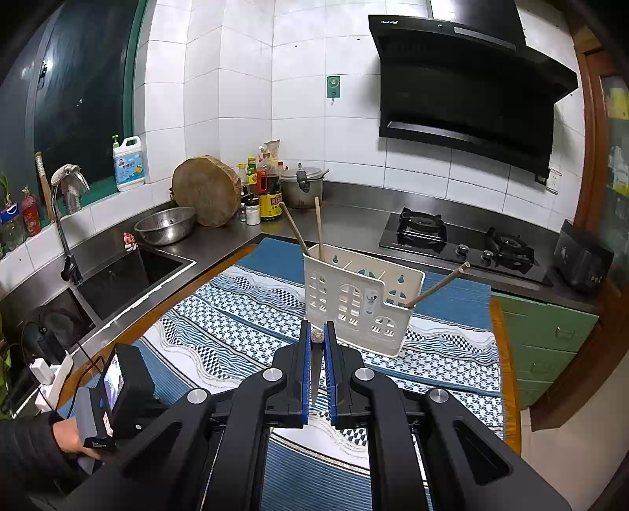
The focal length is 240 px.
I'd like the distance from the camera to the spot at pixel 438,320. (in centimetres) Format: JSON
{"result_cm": 45.5}
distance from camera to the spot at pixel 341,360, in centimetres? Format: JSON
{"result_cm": 9.3}
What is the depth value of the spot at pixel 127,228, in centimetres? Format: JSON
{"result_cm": 79.6}
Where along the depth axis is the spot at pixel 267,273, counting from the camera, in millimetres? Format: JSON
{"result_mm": 619}
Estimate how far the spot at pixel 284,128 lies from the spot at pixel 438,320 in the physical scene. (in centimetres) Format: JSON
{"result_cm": 124.8}
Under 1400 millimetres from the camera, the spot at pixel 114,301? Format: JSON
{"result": true}
